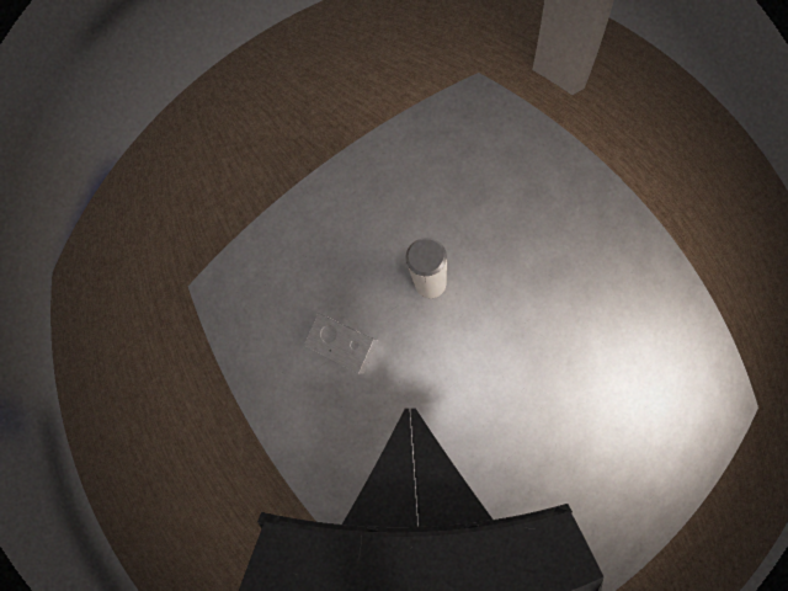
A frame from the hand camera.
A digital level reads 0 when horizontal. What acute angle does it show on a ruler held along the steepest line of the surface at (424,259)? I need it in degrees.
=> About 0 deg
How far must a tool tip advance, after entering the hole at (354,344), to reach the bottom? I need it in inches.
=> About 0.2 inches
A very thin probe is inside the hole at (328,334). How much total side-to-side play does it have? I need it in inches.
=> About 1.2 inches
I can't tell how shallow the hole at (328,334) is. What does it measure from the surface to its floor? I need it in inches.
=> About 0.2 inches
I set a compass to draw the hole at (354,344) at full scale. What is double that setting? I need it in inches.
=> About 0.6 inches
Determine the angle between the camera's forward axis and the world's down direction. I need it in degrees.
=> About 17 deg
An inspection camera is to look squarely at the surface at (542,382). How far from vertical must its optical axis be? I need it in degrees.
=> About 0 deg
